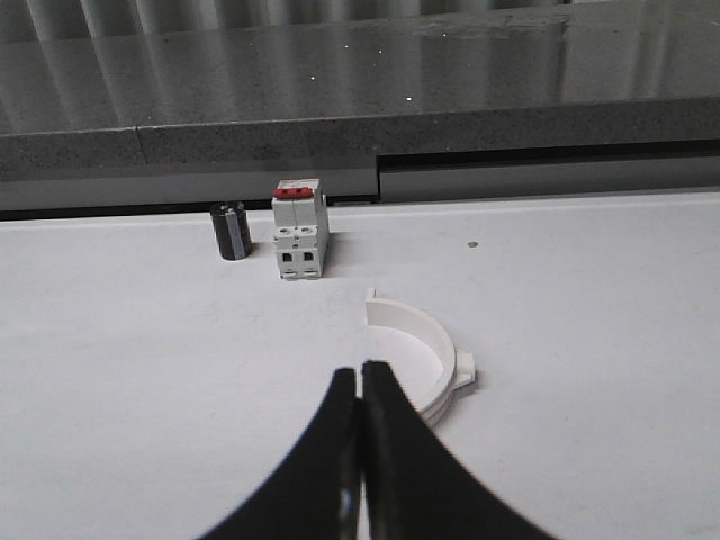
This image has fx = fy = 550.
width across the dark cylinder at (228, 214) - 1.1 inches
